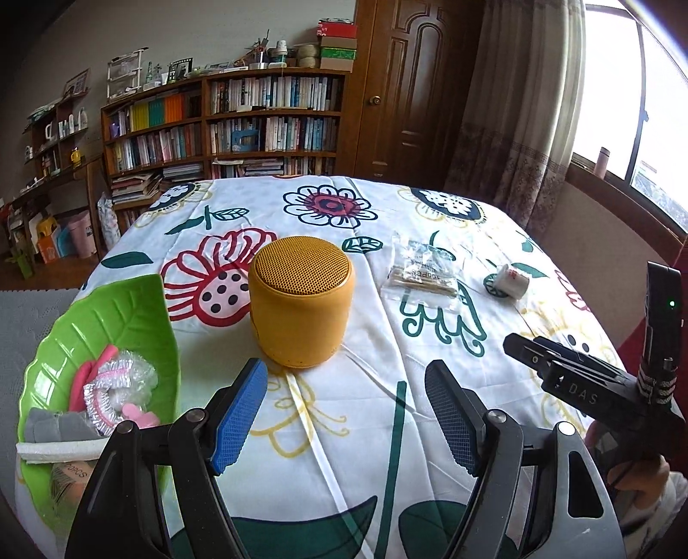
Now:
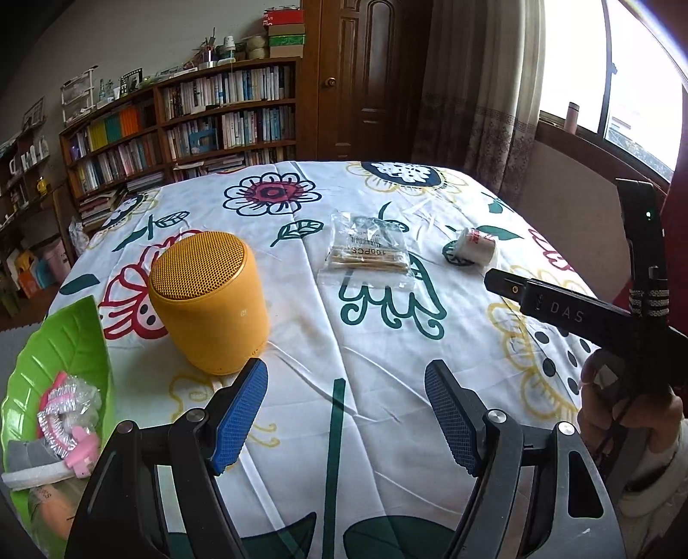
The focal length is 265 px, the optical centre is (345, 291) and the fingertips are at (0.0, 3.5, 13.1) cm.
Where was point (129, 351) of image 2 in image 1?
[190, 335]
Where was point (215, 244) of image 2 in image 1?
[320, 250]
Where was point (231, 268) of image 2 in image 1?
[341, 273]
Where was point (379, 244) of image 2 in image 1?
[433, 269]
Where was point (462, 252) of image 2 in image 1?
[501, 285]
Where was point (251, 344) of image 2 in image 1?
[334, 343]
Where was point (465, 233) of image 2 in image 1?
[505, 268]
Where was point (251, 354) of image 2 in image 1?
[330, 353]
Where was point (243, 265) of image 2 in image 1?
[351, 273]
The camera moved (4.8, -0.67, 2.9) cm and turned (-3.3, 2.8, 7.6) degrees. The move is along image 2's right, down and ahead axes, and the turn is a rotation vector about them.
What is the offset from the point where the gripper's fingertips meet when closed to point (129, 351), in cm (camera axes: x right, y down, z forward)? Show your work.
Match in image 1: (190, 335)
Lens distortion: too large to triangulate
Depth by eye ~ 17.0 cm
Right of the camera ~ -18.9 cm
Down from the camera ~ 5.3 cm
From the fingertips = (right, down, depth) - fingertips = (-18.9, 5.3, 17.0) - (0.0, 3.5, 13.1) = (-18.9, 1.8, 3.9) cm
Between the fingers? no
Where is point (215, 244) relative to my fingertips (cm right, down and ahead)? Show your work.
Match in image 1: (320, 250)
Lens distortion: too large to triangulate
Depth by eye ~ 14.5 cm
Right of the camera ~ -7.9 cm
Down from the camera ~ -2.8 cm
From the fingertips = (right, down, depth) - fingertips = (-7.9, -2.8, 14.5) - (0.0, 3.5, 13.1) = (-7.9, -6.3, 1.4) cm
Between the fingers? no
